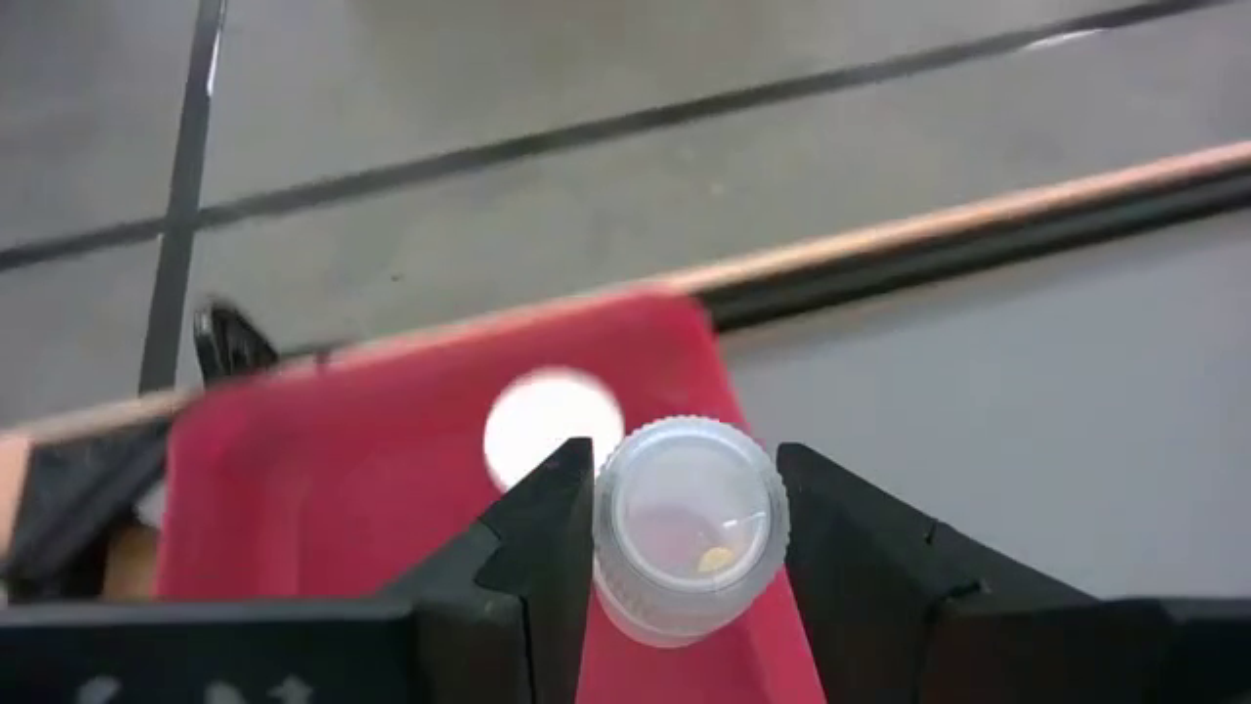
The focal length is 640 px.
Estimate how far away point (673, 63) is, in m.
1.705
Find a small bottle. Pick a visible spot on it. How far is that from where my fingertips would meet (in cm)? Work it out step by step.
Where the fingertips would meet: at (689, 469), depth ≈ 11.0 cm
Small bottle: at (692, 519), depth ≈ 9.5 cm
Forward = object depth − fingertip depth = 9.5 − 11.0 = -1.5 cm
Right of the fingertips ≈ -0.1 cm
Down from the fingertips ≈ 0.5 cm
Straight-line distance = √(forward² + right² + down²) = √((-1.5)² + (-0.1)² + 0.5²) = 1.6 cm
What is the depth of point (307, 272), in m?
1.398
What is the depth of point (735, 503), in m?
0.095
